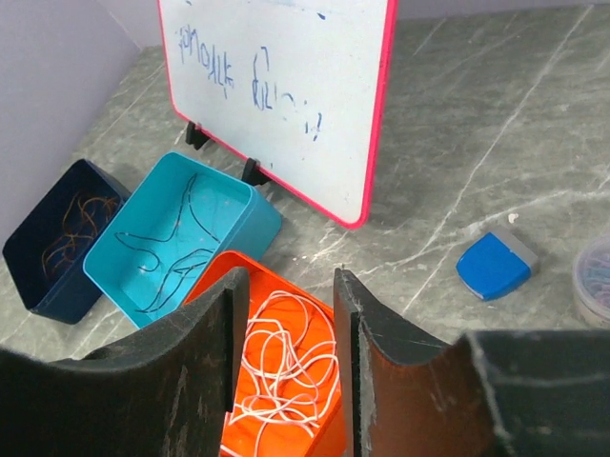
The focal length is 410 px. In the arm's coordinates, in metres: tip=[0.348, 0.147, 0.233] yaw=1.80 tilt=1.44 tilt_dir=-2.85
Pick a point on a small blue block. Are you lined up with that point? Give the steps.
Small blue block: pixel (497, 266)
Where the gripper would land if it went straight down: (421, 388)
Error right in the image ≈ 0.074 m
Error up in the image ≈ 0.080 m
Image right, in the arm's axes = (cos(yaw), sin(yaw)) = (cos(1.80), sin(1.80)) = (-0.227, 0.974)
Image up, in the arm's axes = (-sin(yaw), cos(yaw)) = (-0.974, -0.227)
Move = error right × image right + error up × image up = 0.074 × (-0.227, 0.974) + 0.080 × (-0.974, -0.227) = (-0.095, 0.054) m
Target = tip + move = (0.348, 0.147) + (-0.095, 0.054) = (0.253, 0.201) m
Length of the move = √((-0.095)² + 0.054²) = 0.109 m
Lined up (within 0.02 m)? 0.109 ≥ 0.02, so no
